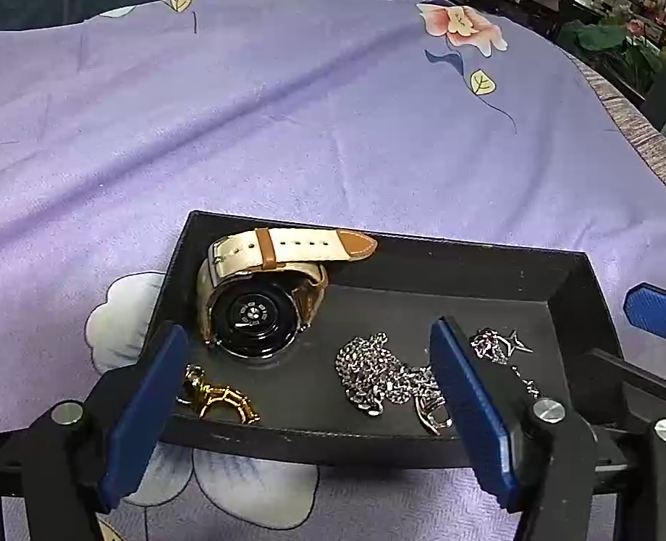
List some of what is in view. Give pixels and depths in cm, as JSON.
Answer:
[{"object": "purple flowered sheet", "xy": [93, 171], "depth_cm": 21.5}]

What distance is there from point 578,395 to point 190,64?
33.8cm

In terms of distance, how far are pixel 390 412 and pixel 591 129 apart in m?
0.380

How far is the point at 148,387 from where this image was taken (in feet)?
0.284

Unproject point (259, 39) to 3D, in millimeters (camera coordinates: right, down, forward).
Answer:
(-63, -198, 342)

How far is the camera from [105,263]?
20.7 cm

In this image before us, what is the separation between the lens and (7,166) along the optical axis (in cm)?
19.8

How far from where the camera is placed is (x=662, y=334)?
139 millimetres

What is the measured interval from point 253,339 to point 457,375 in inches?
4.47

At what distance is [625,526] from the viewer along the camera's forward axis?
60 mm

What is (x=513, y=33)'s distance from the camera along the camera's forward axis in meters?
0.495

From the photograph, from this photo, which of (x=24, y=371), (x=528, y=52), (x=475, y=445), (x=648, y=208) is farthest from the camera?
(x=528, y=52)

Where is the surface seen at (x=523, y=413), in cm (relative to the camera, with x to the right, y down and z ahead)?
(3.8, 2.9, 8.0)

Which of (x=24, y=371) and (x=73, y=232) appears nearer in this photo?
(x=24, y=371)

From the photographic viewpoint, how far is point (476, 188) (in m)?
0.285

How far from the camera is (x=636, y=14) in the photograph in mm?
2906

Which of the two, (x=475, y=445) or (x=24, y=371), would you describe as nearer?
(x=475, y=445)

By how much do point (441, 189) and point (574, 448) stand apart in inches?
9.05
